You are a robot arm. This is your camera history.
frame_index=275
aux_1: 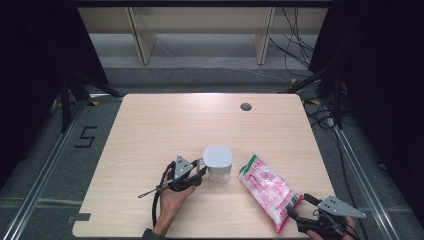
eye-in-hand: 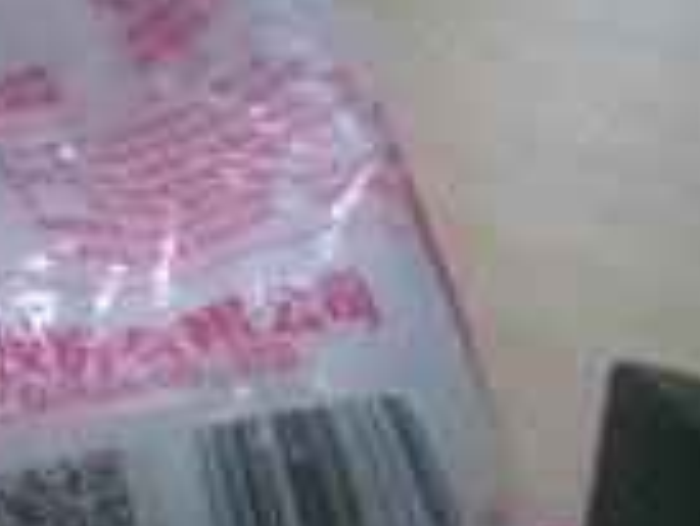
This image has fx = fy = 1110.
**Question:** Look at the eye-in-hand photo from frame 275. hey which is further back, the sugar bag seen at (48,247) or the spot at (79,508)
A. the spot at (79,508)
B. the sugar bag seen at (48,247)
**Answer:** B.

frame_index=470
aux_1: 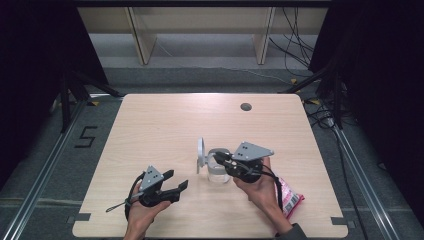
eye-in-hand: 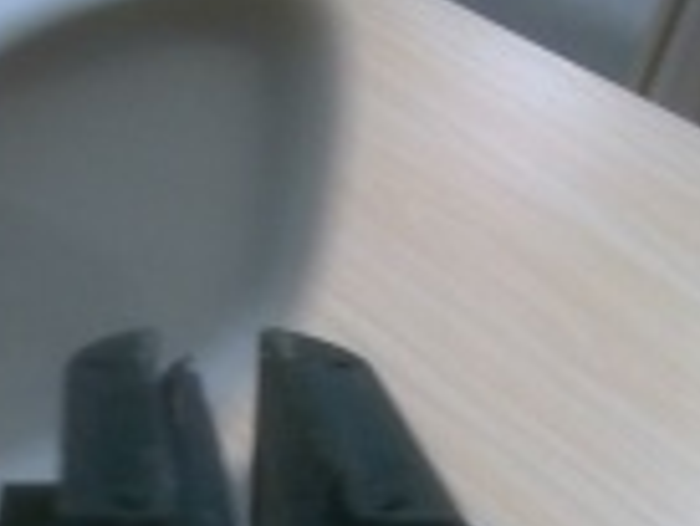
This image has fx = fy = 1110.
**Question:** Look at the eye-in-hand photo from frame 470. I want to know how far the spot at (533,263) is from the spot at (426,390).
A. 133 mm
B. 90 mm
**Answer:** B.

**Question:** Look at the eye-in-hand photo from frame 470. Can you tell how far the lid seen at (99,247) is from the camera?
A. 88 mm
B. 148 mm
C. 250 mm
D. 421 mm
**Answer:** B.

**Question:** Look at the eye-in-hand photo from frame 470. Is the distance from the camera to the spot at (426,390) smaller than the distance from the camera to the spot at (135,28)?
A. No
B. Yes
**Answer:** A.

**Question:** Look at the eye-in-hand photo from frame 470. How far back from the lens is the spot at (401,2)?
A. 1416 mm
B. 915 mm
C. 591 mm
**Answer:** C.

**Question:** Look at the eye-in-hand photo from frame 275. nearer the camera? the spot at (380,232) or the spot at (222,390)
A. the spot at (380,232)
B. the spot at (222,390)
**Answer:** B.

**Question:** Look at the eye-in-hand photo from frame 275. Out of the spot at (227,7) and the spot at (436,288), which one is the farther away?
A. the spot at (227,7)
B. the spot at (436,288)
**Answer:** A.

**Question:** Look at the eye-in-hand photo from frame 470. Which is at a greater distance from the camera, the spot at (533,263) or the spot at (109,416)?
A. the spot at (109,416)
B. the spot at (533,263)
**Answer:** B.

